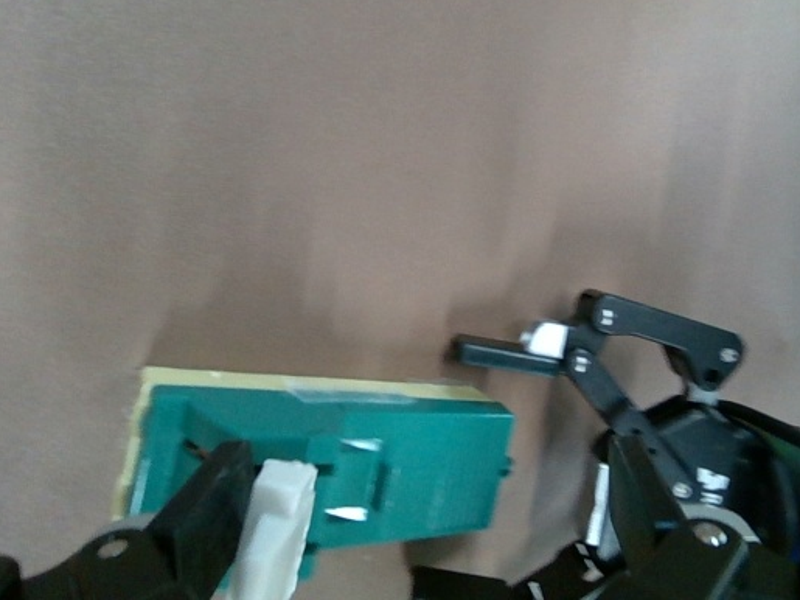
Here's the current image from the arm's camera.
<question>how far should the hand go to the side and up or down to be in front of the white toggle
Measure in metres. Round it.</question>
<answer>left by 0.03 m and down by 0.00 m</answer>
